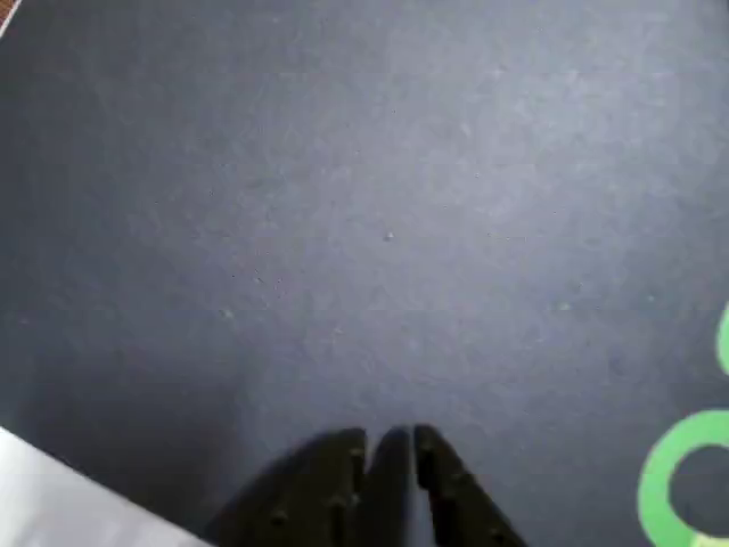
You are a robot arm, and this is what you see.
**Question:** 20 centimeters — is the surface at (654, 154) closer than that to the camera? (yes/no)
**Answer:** yes

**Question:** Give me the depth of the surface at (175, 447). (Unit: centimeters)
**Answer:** About 10.3 centimeters.

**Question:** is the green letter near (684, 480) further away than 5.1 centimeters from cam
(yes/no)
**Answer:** yes

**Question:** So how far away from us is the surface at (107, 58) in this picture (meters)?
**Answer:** Around 0.098 meters.

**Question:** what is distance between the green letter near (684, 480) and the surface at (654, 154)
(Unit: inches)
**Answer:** It's about 3.6 inches.

